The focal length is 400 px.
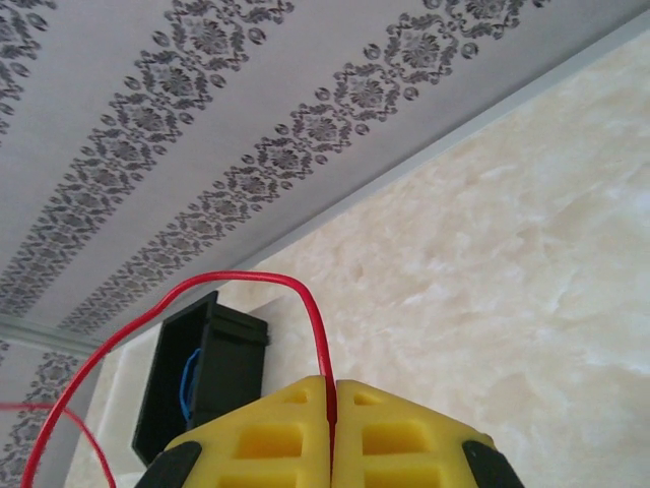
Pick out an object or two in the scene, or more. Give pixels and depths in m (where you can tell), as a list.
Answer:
- wire (234, 276)
- black box (204, 375): 0.371 m

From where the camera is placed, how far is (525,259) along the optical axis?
0.882 feet

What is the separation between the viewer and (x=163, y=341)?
0.466 m

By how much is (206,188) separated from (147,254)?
7.80 inches

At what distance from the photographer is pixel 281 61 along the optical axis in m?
0.348

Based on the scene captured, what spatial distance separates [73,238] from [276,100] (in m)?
0.402

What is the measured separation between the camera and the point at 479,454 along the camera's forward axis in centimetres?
6.0

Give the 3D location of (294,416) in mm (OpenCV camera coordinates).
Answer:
(-6, 30, 72)

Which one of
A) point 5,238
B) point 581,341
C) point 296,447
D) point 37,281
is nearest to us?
point 296,447

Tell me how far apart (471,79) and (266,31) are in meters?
0.183

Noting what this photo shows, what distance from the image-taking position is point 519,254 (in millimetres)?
273

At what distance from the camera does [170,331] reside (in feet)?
1.557

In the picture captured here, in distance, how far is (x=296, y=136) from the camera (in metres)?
0.416

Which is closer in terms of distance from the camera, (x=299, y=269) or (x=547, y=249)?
(x=547, y=249)

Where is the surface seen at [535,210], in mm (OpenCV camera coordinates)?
(147, -26, 278)

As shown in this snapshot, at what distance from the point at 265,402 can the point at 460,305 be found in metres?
0.240

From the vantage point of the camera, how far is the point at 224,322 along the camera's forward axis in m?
0.407

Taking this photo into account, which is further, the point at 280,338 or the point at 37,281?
the point at 37,281
